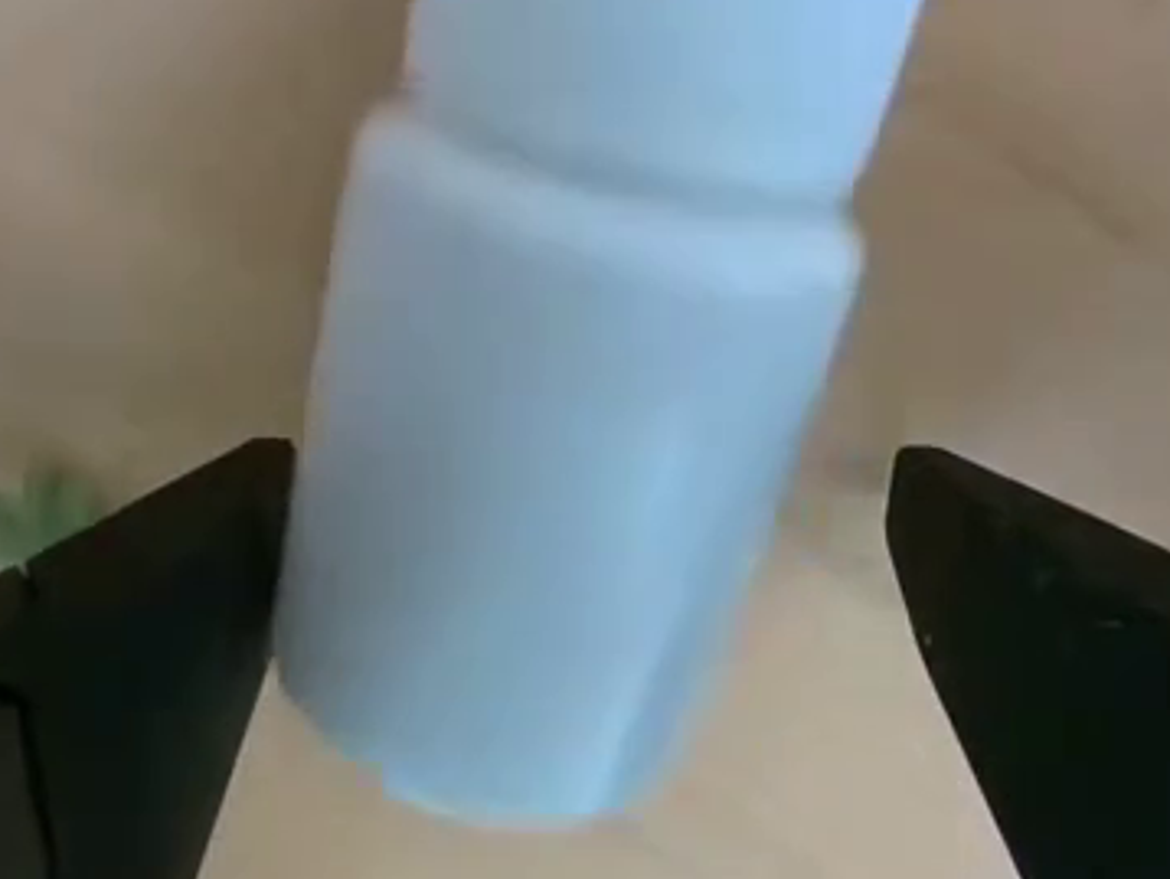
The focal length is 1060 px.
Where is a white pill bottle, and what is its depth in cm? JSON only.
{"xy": [586, 406], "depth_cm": 7.7}
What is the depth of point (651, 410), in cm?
7.8
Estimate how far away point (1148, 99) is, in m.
0.097
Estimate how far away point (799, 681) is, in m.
0.124
